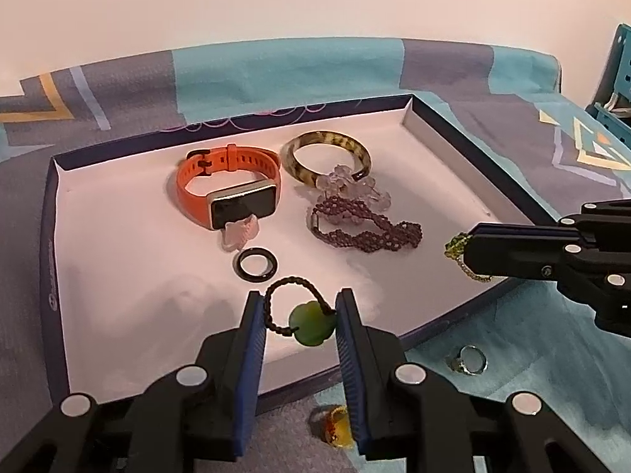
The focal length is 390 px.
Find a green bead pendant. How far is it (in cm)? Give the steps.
Pixel: (313, 327)
Opposite edges: (295, 307), (327, 338)
Size in pixels = √((327 - 295)² + (338 - 307)²) = 45 px
Actual size ≈ 1.5 cm
Distance from the camera = focal length · actual size / size in pixels = 390 · 1.5 / 45 = 13.0 cm
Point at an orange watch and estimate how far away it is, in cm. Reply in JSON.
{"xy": [219, 208], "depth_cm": 21.4}
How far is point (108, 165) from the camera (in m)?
0.24
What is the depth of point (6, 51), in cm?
24.7
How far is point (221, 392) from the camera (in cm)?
7.6
